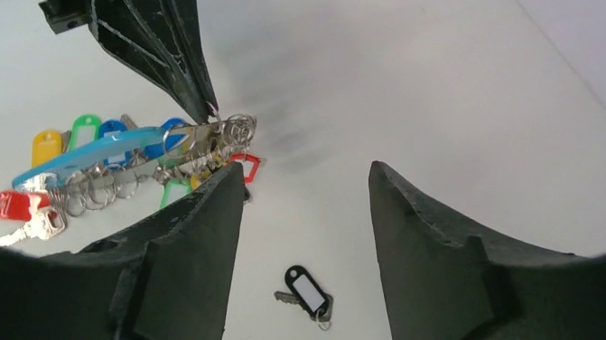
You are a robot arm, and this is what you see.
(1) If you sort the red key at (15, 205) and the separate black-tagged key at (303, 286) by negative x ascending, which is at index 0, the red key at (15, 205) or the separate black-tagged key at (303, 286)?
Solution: the separate black-tagged key
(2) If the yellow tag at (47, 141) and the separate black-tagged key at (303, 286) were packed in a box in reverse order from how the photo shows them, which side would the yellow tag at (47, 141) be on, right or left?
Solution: right
